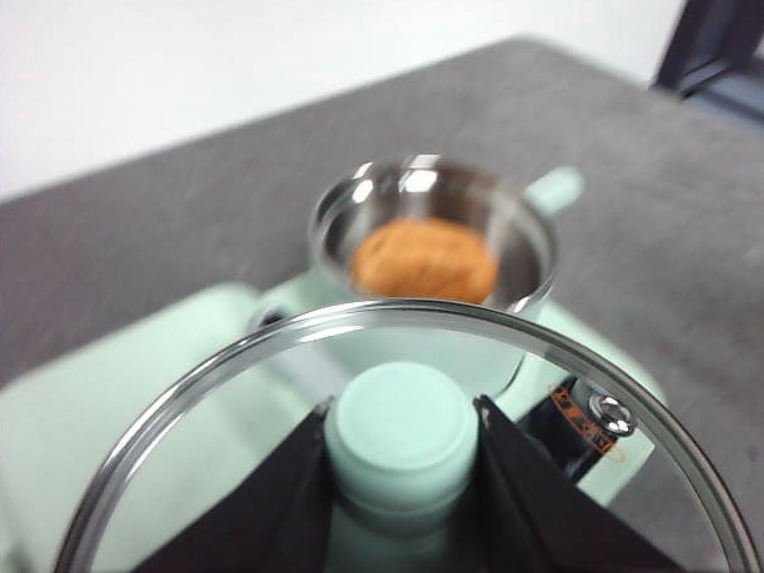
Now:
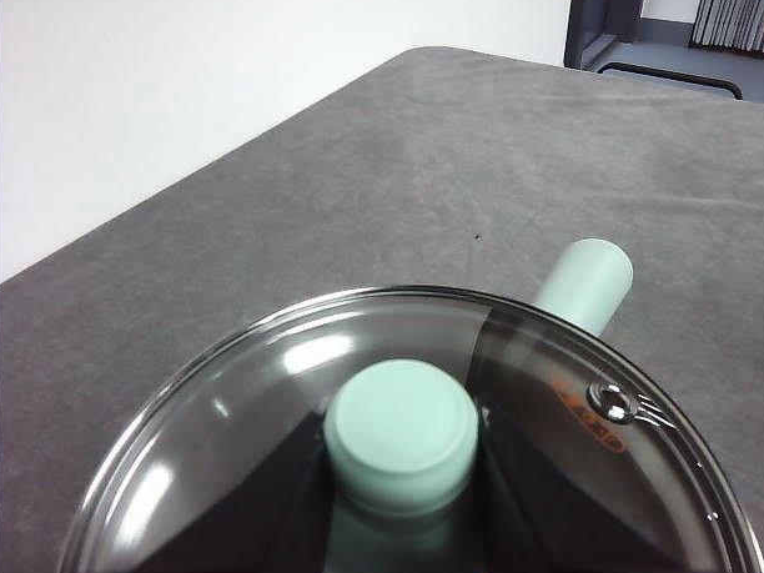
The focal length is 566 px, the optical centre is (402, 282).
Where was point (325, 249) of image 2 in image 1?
hidden
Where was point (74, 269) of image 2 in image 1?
[252, 139]
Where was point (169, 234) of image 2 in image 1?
[313, 132]
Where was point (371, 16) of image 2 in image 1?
[488, 7]
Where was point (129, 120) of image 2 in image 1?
[305, 50]
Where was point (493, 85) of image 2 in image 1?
[569, 80]
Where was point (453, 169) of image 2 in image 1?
[518, 134]
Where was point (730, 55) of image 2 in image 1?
out of view
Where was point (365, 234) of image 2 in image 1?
hidden
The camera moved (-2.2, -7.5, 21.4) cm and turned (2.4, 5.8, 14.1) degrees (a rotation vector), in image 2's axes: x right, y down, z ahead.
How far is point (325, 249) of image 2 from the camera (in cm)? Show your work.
Same point in image 1: hidden, so can't triangulate
Depth ≈ 45.7 cm
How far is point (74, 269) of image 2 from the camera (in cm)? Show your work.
Same point in image 1: (252, 139)
Lens distortion: small
With the camera's turn undone = (252, 139) rotated by (-2.4, -5.8, -14.1) degrees = (162, 208)
Disparity in x = 162 − 74 = 88 px
Pixels from centre = 162 − 402 = -240 px
Depth = (focal length × move right − pixels from centre × move ahead) ÷ disparity = (566 × (-2.2) − (-240) × 21.4) ÷ 88 = (-1245.2 − (-5136)) ÷ 88 = 3890.8 ÷ 88 = 44.2 cm
